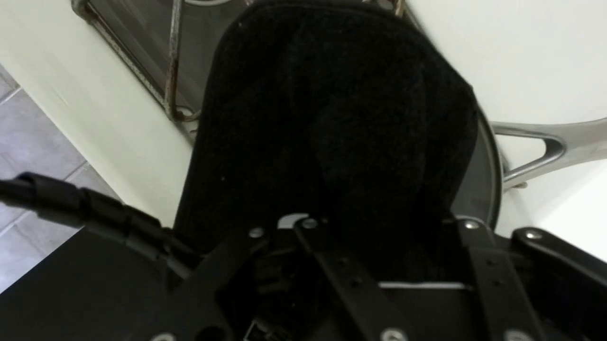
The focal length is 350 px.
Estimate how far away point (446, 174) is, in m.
0.157
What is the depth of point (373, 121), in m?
0.139
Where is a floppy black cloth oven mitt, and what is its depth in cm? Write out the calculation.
Pixel: (335, 139)
Edge pixels: (202, 108), (466, 168)
Apparent size = sqrt((466 - 202)^2 + (168 - 108)^2) = 271 px
Physical size: about 11.8 cm
Depth = focal length * physical size / apparent size = 350 * 11.8 / 271 = 15.2 cm
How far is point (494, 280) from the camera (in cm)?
8.6
